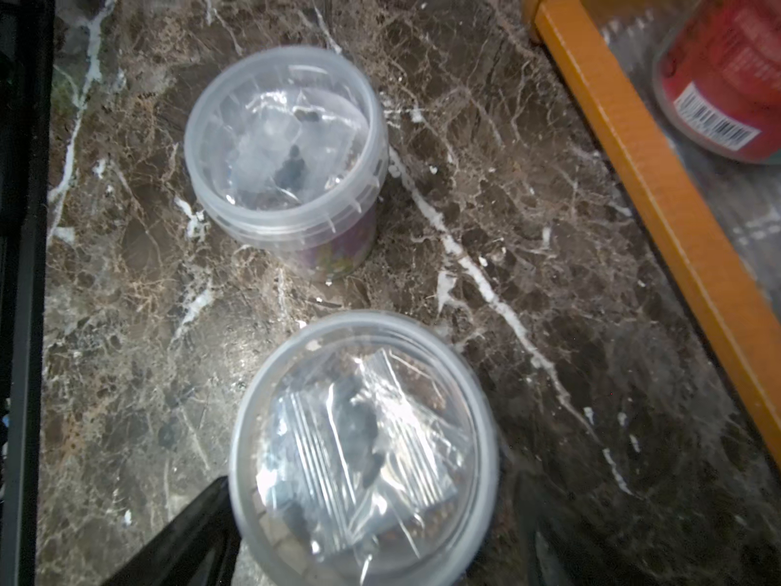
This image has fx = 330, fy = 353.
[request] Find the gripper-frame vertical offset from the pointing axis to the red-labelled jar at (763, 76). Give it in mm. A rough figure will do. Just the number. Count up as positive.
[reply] 103
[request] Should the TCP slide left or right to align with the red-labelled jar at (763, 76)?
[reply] right
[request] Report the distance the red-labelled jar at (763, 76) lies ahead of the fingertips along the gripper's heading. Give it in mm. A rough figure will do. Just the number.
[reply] 78
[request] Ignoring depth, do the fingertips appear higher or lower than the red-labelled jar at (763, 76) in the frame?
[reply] lower
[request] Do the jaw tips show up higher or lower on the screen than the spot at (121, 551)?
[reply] higher
